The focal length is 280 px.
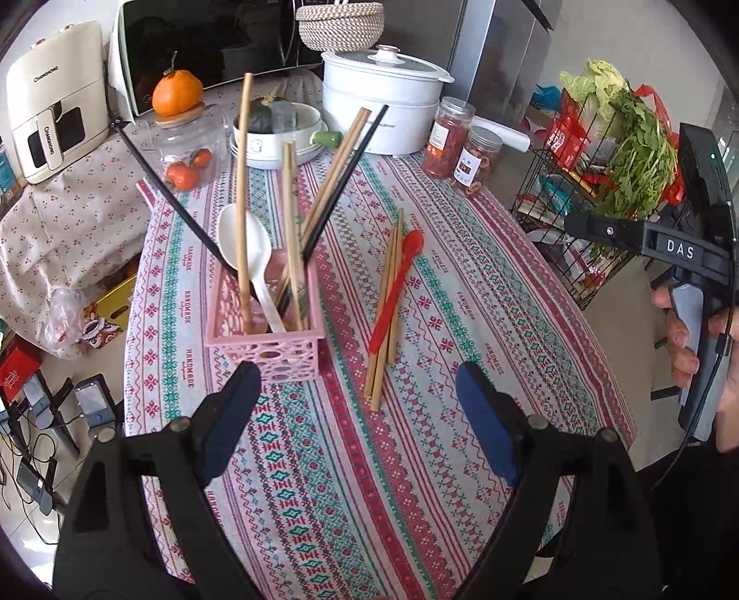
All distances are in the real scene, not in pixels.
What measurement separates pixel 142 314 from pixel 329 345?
0.217 metres

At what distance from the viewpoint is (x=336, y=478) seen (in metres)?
0.197

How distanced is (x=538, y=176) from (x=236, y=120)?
626mm

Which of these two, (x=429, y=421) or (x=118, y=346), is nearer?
(x=429, y=421)

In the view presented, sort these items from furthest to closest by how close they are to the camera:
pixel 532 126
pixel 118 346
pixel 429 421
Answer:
pixel 532 126, pixel 118 346, pixel 429 421

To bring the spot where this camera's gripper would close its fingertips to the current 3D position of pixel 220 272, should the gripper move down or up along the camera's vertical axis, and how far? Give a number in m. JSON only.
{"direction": "up", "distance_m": 0.048}

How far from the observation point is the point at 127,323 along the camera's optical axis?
521 millimetres

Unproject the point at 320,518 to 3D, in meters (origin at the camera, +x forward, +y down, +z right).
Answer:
(0.174, 0.185, -0.029)

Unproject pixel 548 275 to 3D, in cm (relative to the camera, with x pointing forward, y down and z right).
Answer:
(35.4, -2.2, 28.5)

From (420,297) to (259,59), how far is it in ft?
1.864

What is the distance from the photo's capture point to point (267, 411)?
0.225 meters

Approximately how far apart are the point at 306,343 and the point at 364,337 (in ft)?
0.344

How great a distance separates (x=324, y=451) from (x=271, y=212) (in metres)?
0.300

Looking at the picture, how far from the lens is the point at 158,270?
0.288m

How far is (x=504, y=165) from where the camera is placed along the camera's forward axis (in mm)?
1048

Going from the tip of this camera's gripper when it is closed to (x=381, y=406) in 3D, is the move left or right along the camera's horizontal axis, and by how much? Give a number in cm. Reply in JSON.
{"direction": "right", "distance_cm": 2.2}

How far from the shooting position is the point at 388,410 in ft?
0.779

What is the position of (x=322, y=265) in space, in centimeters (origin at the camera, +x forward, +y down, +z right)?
(32.5, -2.9, -3.9)

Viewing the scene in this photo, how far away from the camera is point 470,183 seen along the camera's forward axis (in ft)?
1.372

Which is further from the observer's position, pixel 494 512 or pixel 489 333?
pixel 489 333

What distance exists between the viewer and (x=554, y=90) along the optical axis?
59.70 inches

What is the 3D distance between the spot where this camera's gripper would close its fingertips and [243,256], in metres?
0.104

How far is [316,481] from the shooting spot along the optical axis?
0.194 meters

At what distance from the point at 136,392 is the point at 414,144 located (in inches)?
21.93

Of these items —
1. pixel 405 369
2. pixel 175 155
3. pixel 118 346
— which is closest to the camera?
pixel 405 369

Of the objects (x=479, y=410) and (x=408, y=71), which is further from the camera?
(x=408, y=71)

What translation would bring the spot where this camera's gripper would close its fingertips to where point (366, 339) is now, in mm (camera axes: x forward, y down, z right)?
(147, 13, 10)
